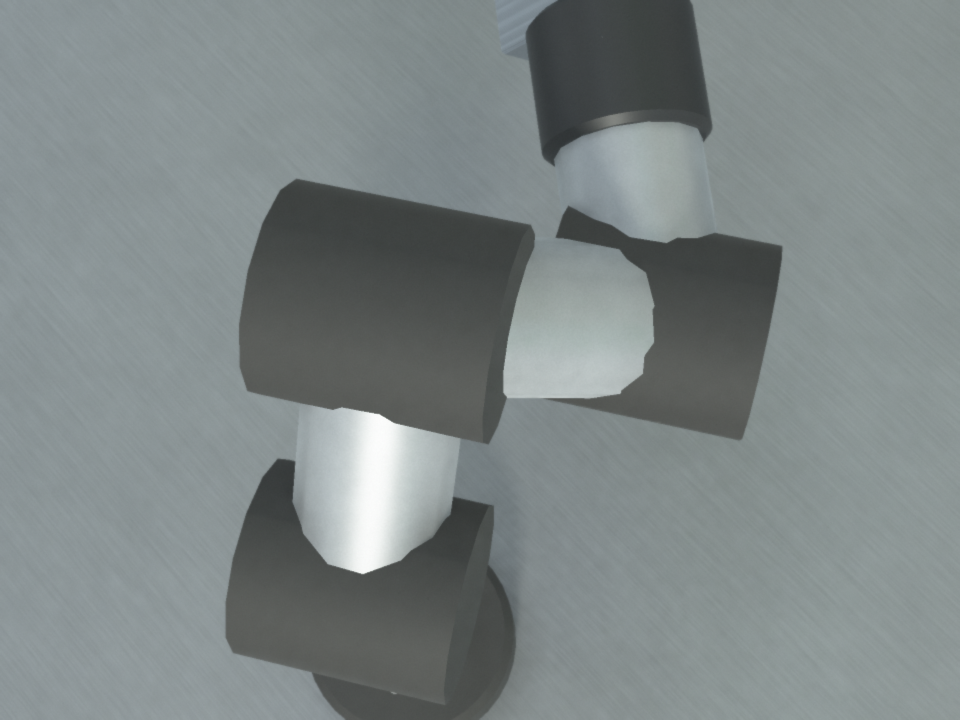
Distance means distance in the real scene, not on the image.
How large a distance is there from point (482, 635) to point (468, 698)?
3.0 cm

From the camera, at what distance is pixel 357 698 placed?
667 millimetres

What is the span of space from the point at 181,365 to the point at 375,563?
297 mm

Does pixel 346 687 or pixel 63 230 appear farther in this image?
pixel 63 230

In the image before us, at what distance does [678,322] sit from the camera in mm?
510

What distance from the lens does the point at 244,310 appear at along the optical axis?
0.46m

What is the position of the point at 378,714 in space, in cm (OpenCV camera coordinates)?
(-4.7, 16.4, 66.4)

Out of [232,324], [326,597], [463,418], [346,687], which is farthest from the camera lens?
[232,324]

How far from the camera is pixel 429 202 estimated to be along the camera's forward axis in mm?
783

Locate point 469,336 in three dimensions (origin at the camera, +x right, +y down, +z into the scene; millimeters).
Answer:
(-3, -7, 446)

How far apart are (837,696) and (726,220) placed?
0.828ft

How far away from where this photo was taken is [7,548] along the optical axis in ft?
2.42

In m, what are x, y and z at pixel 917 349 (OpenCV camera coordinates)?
(0.225, -0.005, 0.739)

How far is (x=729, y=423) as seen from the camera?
524mm

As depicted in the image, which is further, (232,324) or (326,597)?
(232,324)

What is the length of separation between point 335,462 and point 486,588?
0.704 feet

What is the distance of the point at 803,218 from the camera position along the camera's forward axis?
30.15 inches

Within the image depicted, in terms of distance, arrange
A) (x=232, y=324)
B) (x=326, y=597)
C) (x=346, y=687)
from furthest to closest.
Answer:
(x=232, y=324) > (x=346, y=687) > (x=326, y=597)

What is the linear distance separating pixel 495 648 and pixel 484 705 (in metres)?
0.03

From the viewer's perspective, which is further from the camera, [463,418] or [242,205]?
[242,205]

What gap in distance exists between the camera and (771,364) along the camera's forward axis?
0.74 m

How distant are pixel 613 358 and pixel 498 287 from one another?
0.08 metres

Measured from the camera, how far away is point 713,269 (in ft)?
1.69
